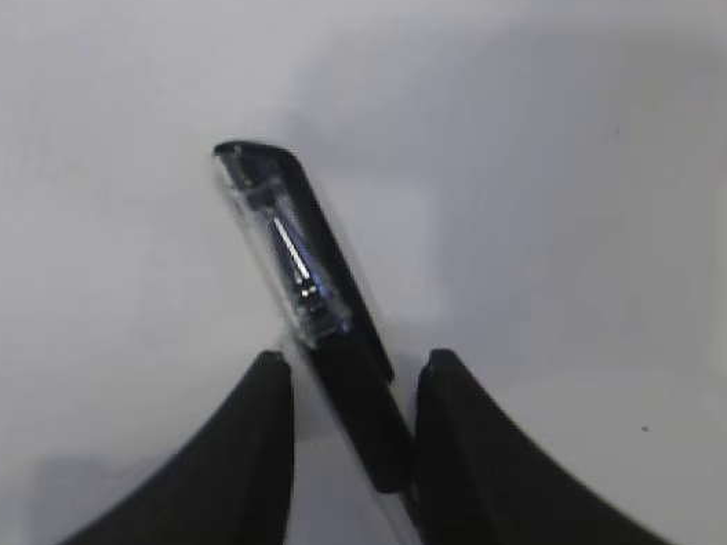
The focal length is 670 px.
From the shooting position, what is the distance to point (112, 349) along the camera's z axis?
0.118 m

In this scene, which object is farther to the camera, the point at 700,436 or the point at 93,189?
the point at 700,436

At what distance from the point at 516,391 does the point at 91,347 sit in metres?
0.081

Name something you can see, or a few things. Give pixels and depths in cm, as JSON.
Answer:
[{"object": "pen", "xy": [293, 235], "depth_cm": 11.8}]

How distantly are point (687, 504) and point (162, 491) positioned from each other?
0.120 metres

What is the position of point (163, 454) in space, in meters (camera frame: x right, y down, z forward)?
(-0.035, 0.032, 0.123)

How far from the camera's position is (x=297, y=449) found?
128 mm

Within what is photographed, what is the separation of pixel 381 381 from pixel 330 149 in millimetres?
43

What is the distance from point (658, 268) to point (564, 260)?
2.1 cm

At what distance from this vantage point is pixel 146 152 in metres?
0.116

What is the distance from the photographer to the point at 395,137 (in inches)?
4.95

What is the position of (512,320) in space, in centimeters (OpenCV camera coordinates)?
(3.0, 1.0, 13.6)

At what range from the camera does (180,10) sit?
0.374 ft

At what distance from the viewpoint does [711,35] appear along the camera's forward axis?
13.9cm

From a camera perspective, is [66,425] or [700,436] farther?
[700,436]

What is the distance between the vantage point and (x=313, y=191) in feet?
0.404

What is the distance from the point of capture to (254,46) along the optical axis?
11.8 centimetres
